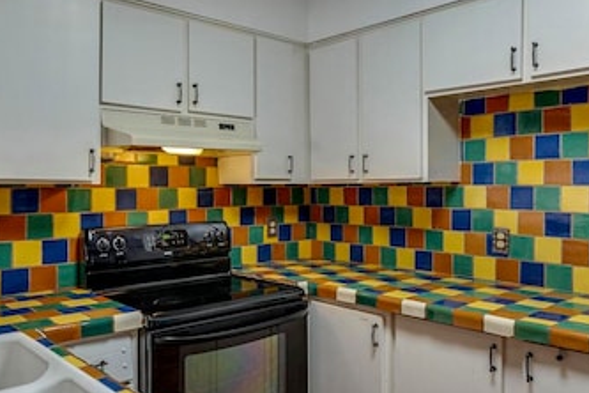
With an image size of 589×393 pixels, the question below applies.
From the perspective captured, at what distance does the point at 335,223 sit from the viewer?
3.04 meters

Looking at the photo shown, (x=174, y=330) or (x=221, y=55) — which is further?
(x=221, y=55)

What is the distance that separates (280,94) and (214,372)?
132 centimetres

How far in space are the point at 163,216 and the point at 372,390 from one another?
117 cm

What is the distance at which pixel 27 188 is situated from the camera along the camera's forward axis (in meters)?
2.13

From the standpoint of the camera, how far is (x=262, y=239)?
2931 mm

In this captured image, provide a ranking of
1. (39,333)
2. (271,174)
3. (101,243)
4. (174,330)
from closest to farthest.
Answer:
(39,333)
(174,330)
(101,243)
(271,174)

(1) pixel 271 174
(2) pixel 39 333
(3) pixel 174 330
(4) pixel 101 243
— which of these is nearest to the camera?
(2) pixel 39 333

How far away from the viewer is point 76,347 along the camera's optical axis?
173cm

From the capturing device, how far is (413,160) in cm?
234

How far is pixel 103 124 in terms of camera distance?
6.74ft

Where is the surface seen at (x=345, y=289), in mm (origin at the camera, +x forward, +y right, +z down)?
(2203, 201, 365)

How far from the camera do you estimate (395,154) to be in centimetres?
240

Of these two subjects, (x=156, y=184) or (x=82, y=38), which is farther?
(x=156, y=184)

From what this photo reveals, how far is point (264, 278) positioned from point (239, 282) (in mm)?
110

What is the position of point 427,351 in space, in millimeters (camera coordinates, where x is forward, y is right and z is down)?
(1991, 469, 548)

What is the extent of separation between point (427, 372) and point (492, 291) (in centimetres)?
42

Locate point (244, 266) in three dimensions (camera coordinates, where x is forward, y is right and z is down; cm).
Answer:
(283, -25, 35)

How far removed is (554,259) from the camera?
218cm

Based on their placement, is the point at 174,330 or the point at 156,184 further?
the point at 156,184

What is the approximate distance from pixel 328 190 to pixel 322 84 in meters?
0.62

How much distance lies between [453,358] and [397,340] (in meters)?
0.24

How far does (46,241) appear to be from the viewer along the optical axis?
218 centimetres
